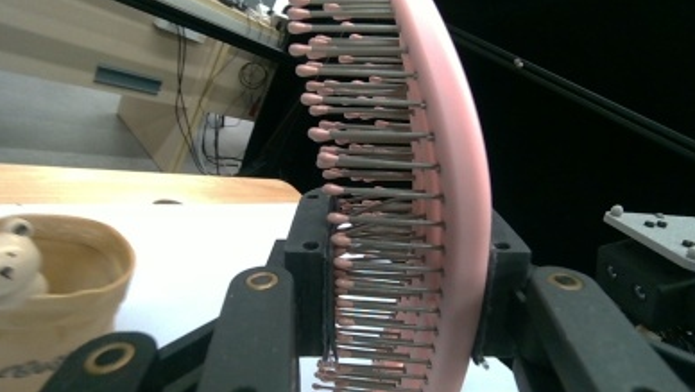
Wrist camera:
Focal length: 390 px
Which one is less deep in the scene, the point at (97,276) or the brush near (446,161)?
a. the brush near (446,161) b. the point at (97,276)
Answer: a
